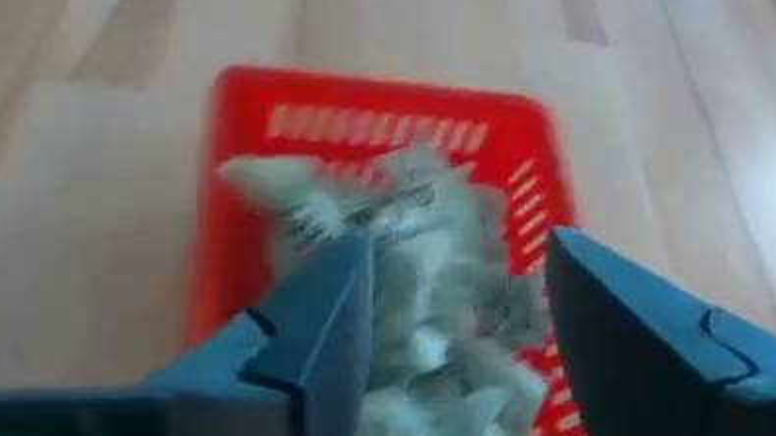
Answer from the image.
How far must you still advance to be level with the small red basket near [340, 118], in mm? 109
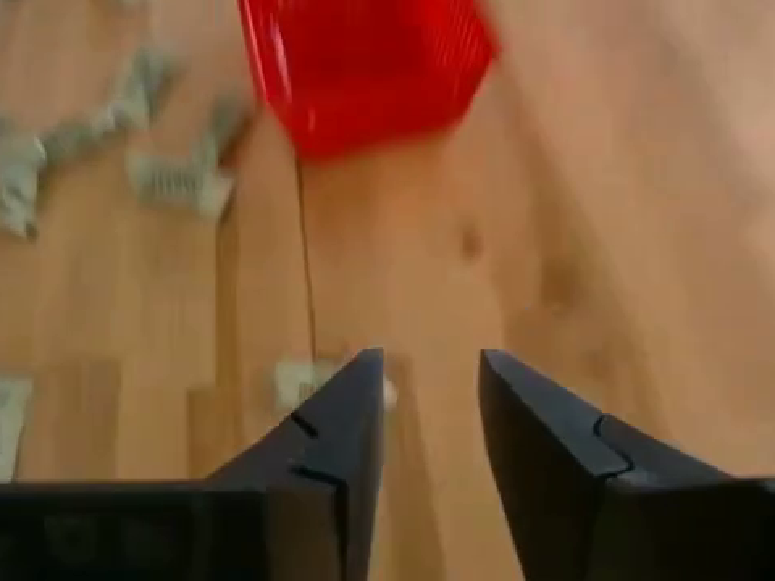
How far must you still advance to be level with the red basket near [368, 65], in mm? 233
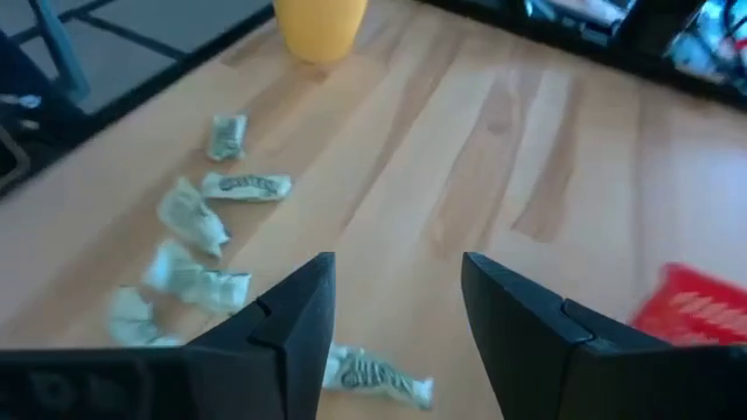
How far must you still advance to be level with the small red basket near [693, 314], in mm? 67
